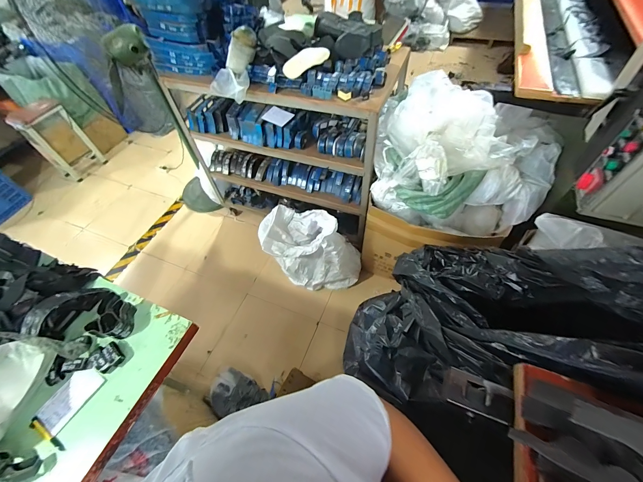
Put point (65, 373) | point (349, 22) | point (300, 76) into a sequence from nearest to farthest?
point (65, 373)
point (300, 76)
point (349, 22)

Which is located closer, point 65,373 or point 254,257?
point 65,373

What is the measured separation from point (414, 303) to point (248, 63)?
119.5cm

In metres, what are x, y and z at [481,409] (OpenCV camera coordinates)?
(0.292, 0.308, 0.504)

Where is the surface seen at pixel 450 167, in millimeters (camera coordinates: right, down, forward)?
(491, -280, 1049)

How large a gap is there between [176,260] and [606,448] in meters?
2.028

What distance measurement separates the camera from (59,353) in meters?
0.776

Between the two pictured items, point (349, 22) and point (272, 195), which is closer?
point (349, 22)

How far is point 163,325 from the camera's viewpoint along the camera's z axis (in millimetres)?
872

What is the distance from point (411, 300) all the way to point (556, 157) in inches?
37.71

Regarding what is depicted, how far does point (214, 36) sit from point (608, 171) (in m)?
1.560

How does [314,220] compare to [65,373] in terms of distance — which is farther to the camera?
[314,220]

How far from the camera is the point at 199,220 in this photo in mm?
2081

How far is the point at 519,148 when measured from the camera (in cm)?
108.0

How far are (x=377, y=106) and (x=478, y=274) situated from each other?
0.722 meters

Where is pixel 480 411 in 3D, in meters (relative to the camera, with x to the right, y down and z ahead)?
(0.290, 0.311, 0.504)

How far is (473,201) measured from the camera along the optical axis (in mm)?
1232

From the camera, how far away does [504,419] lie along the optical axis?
0.488 meters

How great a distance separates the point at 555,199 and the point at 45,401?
6.153 ft

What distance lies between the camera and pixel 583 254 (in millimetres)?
620

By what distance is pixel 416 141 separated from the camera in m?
1.089

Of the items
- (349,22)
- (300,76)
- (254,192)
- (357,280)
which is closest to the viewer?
(300,76)

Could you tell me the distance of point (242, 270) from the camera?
6.046 ft
